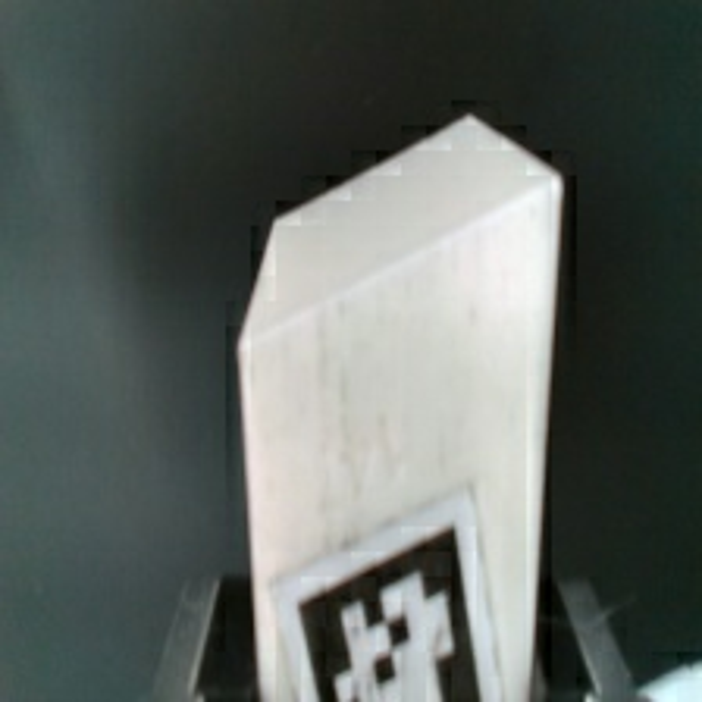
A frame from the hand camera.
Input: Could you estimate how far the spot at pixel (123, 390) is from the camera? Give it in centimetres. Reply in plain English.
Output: Looking through the camera, the spot at pixel (123, 390) is about 11.4 centimetres away.
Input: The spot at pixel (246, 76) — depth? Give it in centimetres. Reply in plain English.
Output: The spot at pixel (246, 76) has a depth from the camera of 10.2 centimetres.
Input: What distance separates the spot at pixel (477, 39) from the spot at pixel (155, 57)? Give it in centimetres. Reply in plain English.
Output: Straight-line distance, the spot at pixel (477, 39) to the spot at pixel (155, 57): 6.6 centimetres.
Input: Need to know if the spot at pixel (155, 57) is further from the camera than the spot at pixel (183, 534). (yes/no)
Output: no
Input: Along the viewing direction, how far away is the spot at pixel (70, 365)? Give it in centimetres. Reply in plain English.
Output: From where the picture was taken, the spot at pixel (70, 365) is about 11.2 centimetres away.
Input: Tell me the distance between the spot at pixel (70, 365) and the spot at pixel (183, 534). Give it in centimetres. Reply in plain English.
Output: distance from the spot at pixel (70, 365) to the spot at pixel (183, 534) is roughly 3.4 centimetres
